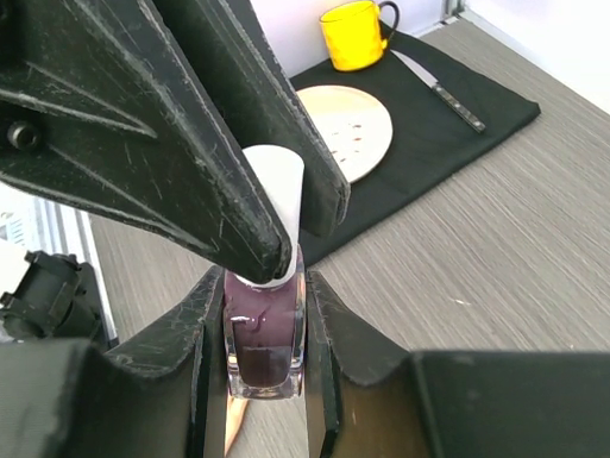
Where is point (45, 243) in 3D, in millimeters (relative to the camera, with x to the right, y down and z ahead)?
(-384, 21, 665)

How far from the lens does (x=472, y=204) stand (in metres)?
0.588

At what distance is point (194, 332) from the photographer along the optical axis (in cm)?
9.0

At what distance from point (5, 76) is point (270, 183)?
65 millimetres

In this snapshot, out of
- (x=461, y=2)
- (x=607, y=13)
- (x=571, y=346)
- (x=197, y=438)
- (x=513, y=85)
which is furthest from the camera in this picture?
(x=461, y=2)

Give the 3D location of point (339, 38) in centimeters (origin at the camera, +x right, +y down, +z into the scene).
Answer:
(5.3, -29.6, 72.4)

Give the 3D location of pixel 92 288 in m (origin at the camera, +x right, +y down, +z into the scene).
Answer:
(-0.274, 0.077, 0.583)

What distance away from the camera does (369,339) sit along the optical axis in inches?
3.54

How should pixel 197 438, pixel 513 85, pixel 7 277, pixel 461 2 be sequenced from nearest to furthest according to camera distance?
pixel 197 438
pixel 7 277
pixel 513 85
pixel 461 2

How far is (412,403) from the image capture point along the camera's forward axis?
0.043m

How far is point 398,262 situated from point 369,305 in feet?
0.215

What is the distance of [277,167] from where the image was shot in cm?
10.2

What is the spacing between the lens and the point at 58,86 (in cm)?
9.9

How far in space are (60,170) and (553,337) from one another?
0.501m

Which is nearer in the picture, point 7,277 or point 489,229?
point 7,277

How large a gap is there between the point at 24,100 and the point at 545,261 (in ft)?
1.797

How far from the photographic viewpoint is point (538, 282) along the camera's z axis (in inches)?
20.40

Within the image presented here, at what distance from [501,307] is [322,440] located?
475 mm

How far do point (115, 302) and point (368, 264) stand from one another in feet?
1.067

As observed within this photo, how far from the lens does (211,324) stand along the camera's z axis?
96 mm

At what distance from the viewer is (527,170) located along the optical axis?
604 millimetres

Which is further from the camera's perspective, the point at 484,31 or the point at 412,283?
the point at 484,31

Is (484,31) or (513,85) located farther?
(484,31)
